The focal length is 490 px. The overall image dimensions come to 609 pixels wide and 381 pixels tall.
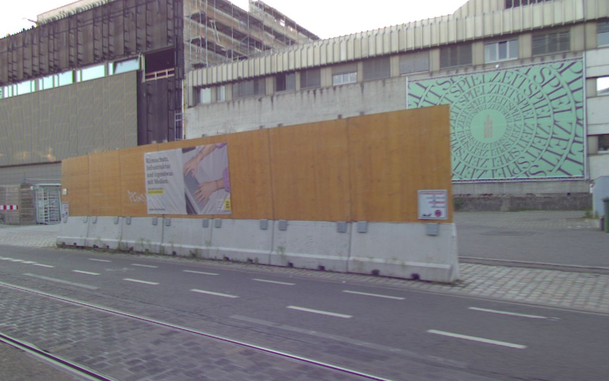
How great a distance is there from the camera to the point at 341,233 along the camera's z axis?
32.6 feet

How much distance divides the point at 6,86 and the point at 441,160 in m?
57.6

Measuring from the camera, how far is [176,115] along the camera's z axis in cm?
3969

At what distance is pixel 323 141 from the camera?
1009 cm

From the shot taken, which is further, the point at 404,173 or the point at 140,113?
the point at 140,113

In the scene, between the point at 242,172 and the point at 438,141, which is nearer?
the point at 438,141

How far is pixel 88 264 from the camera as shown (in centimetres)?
1186

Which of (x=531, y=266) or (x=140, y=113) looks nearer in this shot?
(x=531, y=266)

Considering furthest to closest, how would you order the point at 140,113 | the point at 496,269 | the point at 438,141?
1. the point at 140,113
2. the point at 496,269
3. the point at 438,141

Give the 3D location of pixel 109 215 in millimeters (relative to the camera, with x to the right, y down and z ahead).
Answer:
(-6128, 774, 15030)

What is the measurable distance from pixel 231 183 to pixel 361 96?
23.1 m

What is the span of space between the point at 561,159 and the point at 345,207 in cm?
2249

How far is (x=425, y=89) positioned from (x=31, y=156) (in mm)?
40224

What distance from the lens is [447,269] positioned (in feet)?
28.1

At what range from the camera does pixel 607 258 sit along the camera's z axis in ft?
35.4

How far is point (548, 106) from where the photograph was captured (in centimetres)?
2840

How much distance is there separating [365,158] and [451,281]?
2.66 meters

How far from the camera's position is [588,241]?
42.8 ft

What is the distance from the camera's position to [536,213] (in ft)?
80.0

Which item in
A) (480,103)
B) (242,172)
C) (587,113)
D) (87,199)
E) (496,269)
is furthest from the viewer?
(480,103)

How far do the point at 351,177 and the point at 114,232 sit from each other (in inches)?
333

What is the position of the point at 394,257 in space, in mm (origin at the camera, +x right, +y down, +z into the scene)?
(1638, 1201, 9199)

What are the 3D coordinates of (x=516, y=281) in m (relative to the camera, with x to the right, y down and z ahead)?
(3.64, 1.53, 8.84)
